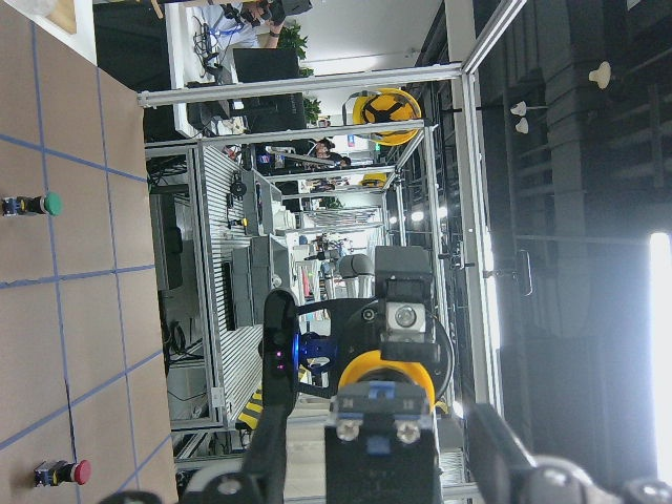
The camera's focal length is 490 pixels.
[INFO] the point at column 121, row 240/the point at column 65, row 289 farther from lens: the point at column 121, row 240
[INFO] the point at column 232, row 332 vs the point at column 169, row 480 farther: the point at column 232, row 332
[INFO] the point at column 14, row 259 vs the point at column 212, row 269 closest: the point at column 14, row 259
[INFO] the point at column 212, row 269 to the point at column 14, row 259 dist: 1.25 m
